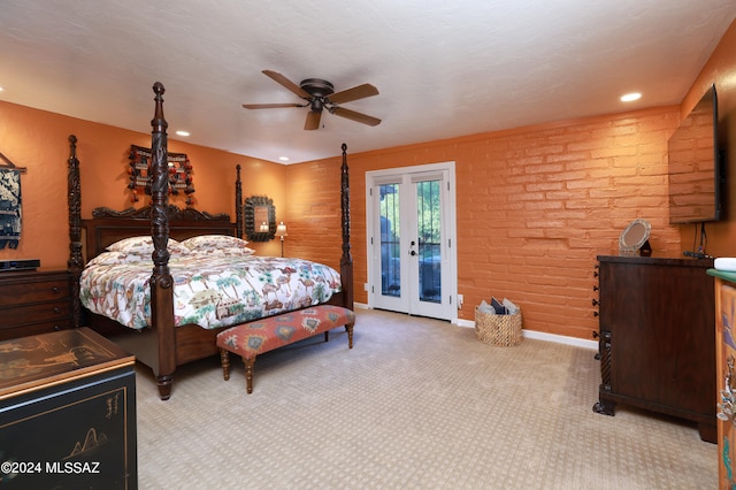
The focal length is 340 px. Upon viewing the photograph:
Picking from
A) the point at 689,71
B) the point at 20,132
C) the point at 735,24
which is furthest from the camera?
the point at 20,132

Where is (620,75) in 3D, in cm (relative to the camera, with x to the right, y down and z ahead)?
(189, -127, 253)

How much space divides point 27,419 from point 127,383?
0.25 m

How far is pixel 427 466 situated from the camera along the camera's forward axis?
172 centimetres

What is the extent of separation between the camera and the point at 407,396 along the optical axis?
246 cm

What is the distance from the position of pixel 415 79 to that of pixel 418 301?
2.93m

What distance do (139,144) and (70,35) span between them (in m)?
2.27

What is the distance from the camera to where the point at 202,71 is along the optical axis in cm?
250

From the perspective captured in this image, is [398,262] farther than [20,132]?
Yes

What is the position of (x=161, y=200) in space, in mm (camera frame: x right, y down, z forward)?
(-1521, -326, 2496)

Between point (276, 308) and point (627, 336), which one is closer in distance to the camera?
point (627, 336)

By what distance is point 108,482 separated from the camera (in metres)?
1.13

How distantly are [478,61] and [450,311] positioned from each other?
117 inches

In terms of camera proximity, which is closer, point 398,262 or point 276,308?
point 276,308

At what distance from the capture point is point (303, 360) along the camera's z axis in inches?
124

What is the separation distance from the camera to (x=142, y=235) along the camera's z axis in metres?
4.06

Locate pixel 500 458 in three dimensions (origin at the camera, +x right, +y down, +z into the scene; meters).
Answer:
(0.70, 1.12, 1.78)

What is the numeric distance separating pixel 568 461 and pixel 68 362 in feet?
7.35

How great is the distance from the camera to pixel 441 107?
323 centimetres

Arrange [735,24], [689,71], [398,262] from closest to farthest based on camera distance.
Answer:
1. [735,24]
2. [689,71]
3. [398,262]

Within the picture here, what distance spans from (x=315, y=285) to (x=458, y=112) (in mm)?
2253

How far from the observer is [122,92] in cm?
289

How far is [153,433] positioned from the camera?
2039 mm
